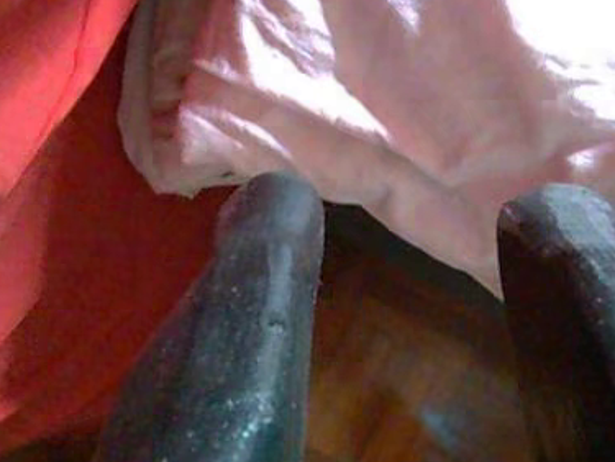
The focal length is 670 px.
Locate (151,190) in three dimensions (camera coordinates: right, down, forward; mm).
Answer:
(-100, -27, 443)

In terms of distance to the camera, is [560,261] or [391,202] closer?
[560,261]

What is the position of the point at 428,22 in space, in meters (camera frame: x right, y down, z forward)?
(0.043, -0.074, 0.228)

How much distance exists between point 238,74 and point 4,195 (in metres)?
0.10

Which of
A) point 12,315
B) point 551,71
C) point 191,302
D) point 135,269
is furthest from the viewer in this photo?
point 135,269

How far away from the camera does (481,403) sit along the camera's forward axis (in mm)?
648

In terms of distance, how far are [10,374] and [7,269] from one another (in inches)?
3.49

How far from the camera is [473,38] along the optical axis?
0.23 meters

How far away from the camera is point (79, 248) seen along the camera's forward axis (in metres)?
0.41

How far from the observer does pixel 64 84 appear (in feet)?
0.92

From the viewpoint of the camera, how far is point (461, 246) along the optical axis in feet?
0.94

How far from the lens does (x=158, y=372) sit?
0.210ft

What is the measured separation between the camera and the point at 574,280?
0.07 metres

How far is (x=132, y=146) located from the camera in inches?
15.52

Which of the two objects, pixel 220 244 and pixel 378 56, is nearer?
pixel 220 244

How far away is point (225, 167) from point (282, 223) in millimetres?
212

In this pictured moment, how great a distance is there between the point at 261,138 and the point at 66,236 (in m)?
0.17

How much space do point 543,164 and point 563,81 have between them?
1.26 inches

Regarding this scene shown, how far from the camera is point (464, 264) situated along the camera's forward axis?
0.29 meters

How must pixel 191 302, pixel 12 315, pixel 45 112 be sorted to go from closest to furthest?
pixel 191 302
pixel 45 112
pixel 12 315

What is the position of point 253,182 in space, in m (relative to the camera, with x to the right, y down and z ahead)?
(-0.008, -0.007, 0.100)

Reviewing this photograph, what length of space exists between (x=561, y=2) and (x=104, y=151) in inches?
10.80

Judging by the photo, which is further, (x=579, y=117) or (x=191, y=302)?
(x=579, y=117)
